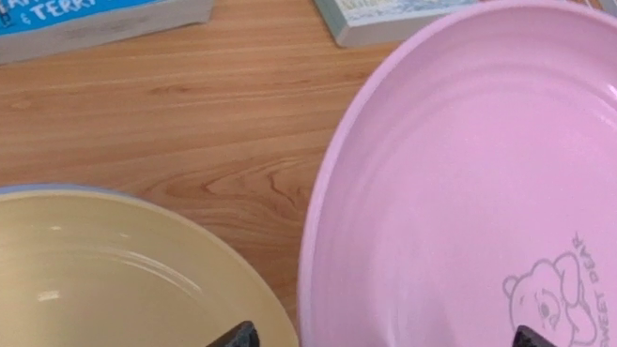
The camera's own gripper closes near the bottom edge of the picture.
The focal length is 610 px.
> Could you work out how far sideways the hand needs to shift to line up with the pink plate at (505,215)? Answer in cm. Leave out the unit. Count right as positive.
3.9
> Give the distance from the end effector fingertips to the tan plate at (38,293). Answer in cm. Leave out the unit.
21.7
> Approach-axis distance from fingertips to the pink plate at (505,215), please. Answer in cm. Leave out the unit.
6.1
